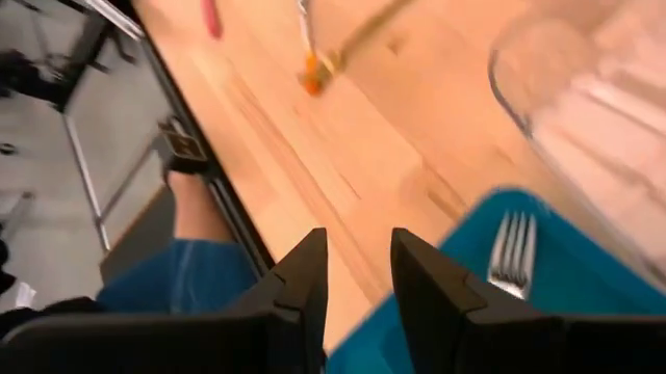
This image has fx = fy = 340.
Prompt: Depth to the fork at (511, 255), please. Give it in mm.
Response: Approximately 237 millimetres

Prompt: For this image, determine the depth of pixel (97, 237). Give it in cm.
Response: Approximately 198.4 centimetres

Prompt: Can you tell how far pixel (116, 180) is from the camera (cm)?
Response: Approximately 196.3 centimetres

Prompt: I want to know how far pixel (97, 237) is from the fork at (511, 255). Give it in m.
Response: Approximately 2.324 metres

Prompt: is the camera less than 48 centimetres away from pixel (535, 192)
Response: Yes

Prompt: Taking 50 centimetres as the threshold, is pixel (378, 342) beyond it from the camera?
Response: No

